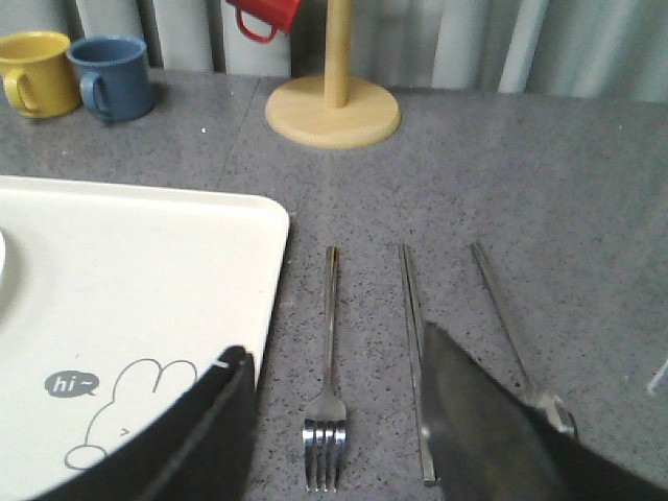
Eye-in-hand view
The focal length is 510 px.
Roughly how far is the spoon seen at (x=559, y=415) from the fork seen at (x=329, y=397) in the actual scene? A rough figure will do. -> The vector from the spoon seen at (x=559, y=415) to the fork seen at (x=329, y=397) has a length of 6 inches.
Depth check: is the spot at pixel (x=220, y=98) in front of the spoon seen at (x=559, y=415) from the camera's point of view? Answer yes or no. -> no
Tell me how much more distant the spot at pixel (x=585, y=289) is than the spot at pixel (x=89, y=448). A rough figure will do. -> Measured from the camera, the spot at pixel (x=585, y=289) sits behind the spot at pixel (x=89, y=448) by 4 inches.
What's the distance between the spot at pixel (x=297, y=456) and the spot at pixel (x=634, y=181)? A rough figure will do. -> Straight-line distance, the spot at pixel (x=297, y=456) to the spot at pixel (x=634, y=181): 16 inches.
